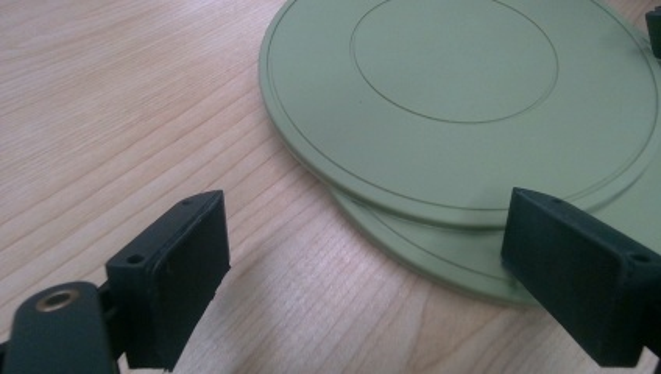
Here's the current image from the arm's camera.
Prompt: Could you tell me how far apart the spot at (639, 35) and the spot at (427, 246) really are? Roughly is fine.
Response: 13 centimeters

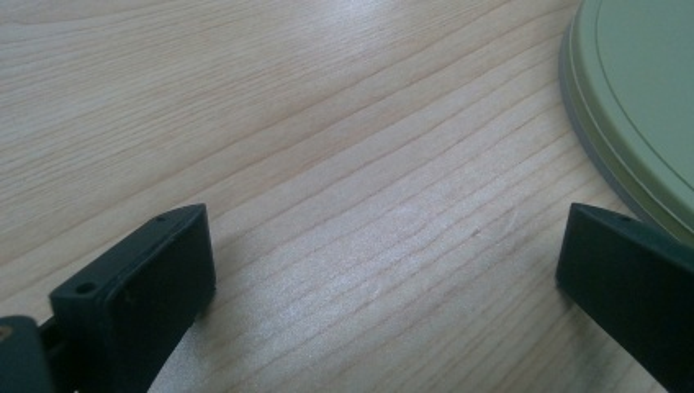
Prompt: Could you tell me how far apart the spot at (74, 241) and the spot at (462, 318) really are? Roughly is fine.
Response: 11 centimeters

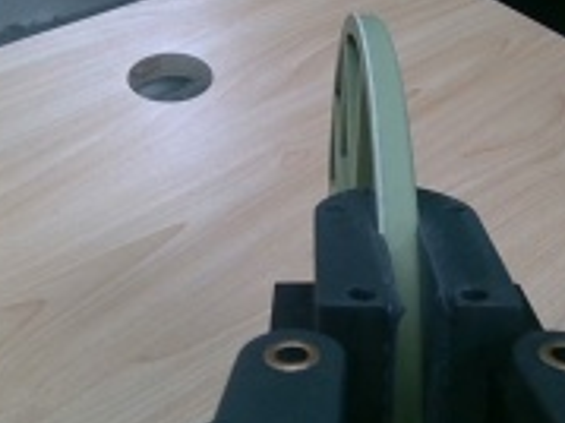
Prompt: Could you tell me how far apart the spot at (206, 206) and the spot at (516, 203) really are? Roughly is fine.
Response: 16 centimeters

